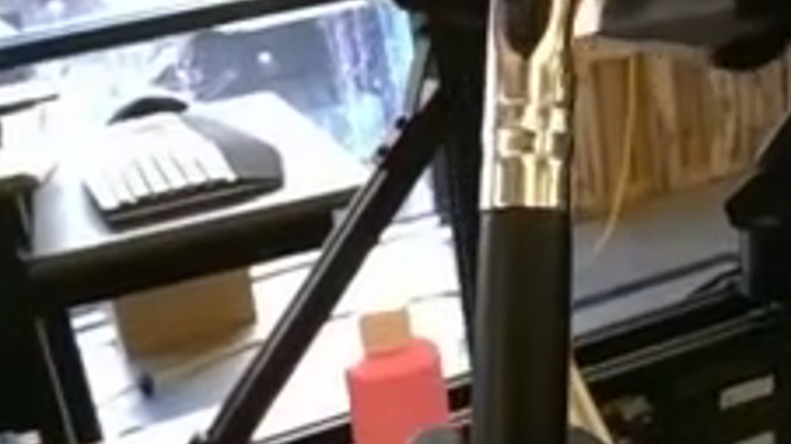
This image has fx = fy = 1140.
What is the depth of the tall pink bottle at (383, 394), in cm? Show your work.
True size ≈ 4.7 cm
Edge pixels: (347, 399), (444, 387)
Apparent size = sqrt((444 - 347)^2 + (399 - 387)^2) = 98 px
Distance from the camera = focal length * true size / apparent size = 1140 * 4.7 / 98 = 54.7 cm
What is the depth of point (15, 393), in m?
1.08
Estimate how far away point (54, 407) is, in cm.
110.5
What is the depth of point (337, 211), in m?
1.12
